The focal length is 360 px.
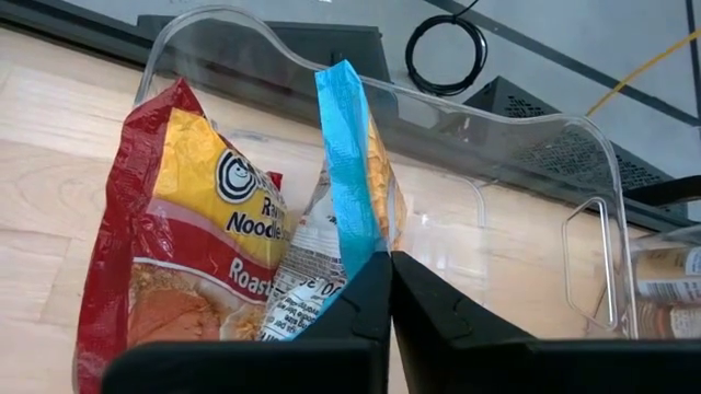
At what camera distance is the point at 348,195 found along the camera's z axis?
4.25 inches

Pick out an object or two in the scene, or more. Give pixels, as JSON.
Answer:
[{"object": "clear snack packet", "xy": [333, 236]}]

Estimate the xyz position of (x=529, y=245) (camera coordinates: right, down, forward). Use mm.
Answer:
(157, 40, 315)

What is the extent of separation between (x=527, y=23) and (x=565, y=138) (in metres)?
1.759

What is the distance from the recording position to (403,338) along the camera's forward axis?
9.0 cm

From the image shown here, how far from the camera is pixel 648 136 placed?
5.800ft

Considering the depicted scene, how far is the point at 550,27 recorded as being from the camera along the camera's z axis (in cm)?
170.1

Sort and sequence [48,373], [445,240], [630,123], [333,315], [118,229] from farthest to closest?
1. [630,123]
2. [445,240]
3. [48,373]
4. [118,229]
5. [333,315]

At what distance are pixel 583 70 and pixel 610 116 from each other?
0.854 ft

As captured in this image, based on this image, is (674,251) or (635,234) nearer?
(674,251)

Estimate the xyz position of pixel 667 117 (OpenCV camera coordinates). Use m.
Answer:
(1.656, -0.437, 1.849)

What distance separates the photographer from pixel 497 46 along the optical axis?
5.086 ft

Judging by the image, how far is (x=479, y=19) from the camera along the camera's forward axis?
1.548 meters

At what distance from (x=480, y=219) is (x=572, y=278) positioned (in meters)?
0.111

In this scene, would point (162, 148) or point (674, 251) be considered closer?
point (162, 148)

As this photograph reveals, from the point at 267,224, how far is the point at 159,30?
0.556 ft

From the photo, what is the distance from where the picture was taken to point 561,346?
35mm

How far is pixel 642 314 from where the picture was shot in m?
0.312
